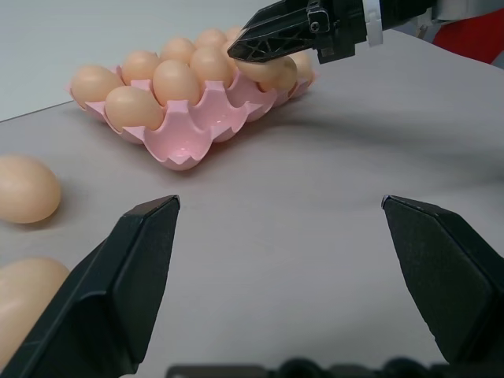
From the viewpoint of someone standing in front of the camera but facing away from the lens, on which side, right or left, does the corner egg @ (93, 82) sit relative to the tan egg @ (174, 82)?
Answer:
left
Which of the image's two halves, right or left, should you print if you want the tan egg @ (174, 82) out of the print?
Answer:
right
